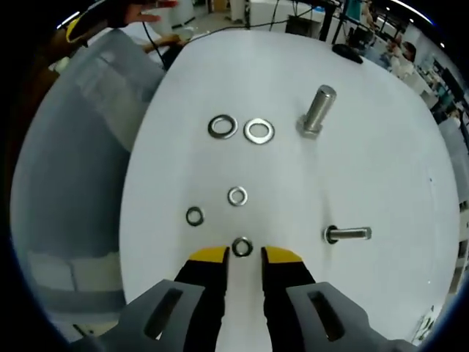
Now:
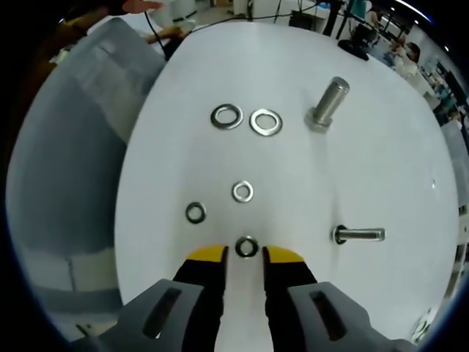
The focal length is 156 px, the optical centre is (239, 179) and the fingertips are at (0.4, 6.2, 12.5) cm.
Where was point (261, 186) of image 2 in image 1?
[255, 191]
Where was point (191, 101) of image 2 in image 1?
[189, 112]
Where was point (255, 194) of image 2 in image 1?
[249, 198]
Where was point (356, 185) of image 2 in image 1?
[347, 188]
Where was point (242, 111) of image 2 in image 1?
[236, 120]
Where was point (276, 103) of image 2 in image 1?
[269, 111]
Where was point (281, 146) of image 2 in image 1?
[274, 153]
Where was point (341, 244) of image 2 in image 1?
[333, 243]
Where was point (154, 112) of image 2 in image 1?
[155, 122]
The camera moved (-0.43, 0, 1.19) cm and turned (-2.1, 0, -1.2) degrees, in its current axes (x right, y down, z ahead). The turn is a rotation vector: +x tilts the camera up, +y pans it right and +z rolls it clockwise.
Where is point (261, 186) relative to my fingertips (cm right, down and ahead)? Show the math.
Match in image 1: (255, 191)
Lens distortion: small
With the camera's turn undone = (255, 191) rotated by (2.1, 0, 1.2) degrees = (255, 186)
Disparity in x = 255 - 261 = -6 px, too small to triangulate
Estimated depth ~ 13.4 cm
Right of the camera = (x - centre x) * depth / focal length = (261 - 239) * 13.4 / 156 = 1.9 cm
Down from the camera = (y - centre y) * depth / focal length = (186 - 179) * 13.4 / 156 = 0.6 cm
From the fingertips = (right, down, depth) - fingertips = (1.9, 0.6, 13.4) - (0.4, 6.2, 12.5) = (1.5, -5.6, 0.9) cm
Between the fingers? no
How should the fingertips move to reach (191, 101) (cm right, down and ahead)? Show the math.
Match in image 1: (189, 112)
Lens distortion: too large to triangulate
Estimated depth ~ 16.6 cm
Right of the camera ~ -5.9 cm
Down from the camera ~ -9.4 cm
From the fingertips = (right, down, depth) - fingertips = (-5.9, -9.4, 16.6) - (0.4, 6.2, 12.5) = (-6.3, -15.6, 4.1) cm
Between the fingers? no
